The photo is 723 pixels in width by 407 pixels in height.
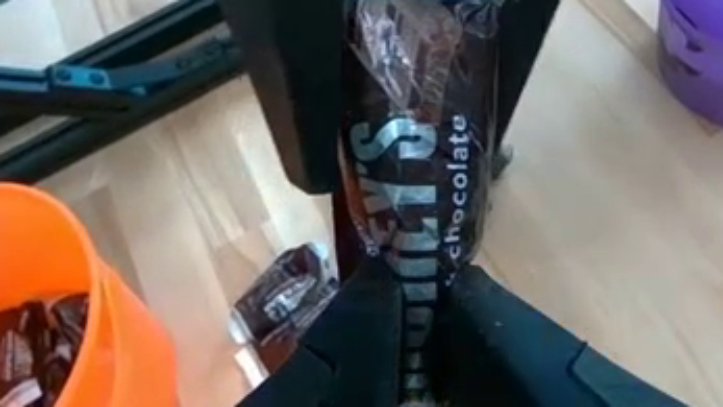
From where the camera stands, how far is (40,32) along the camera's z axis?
0.52 metres

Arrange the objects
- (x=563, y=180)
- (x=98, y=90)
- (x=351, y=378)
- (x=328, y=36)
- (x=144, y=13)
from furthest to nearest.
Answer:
(x=144, y=13) → (x=98, y=90) → (x=563, y=180) → (x=328, y=36) → (x=351, y=378)

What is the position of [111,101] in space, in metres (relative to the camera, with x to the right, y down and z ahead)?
(-0.158, -0.065, 0.430)

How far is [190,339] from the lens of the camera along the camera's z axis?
1.273 ft

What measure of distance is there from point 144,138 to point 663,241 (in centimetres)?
33.0

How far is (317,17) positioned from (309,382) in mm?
49

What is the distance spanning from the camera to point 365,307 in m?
0.09

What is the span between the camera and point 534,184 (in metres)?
0.39

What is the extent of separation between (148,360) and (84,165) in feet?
0.59

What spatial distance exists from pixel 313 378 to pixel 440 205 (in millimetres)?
37

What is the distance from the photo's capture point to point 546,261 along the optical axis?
0.36m

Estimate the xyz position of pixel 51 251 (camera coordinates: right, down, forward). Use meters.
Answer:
(-0.160, 0.024, 0.351)

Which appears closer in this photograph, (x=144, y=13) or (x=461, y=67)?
(x=461, y=67)

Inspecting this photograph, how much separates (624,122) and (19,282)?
1.153ft

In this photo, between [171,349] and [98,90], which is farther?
[98,90]

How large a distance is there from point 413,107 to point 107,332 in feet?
0.73

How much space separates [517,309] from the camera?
0.08m

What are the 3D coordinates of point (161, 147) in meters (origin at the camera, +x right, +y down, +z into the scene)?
(-0.133, -0.038, 0.455)

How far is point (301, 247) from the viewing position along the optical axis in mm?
376

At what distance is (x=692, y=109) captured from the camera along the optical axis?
1.266 feet

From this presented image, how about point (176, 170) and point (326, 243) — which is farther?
point (176, 170)

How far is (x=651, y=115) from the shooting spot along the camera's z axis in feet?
1.28

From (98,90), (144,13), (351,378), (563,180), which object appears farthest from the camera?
(144,13)
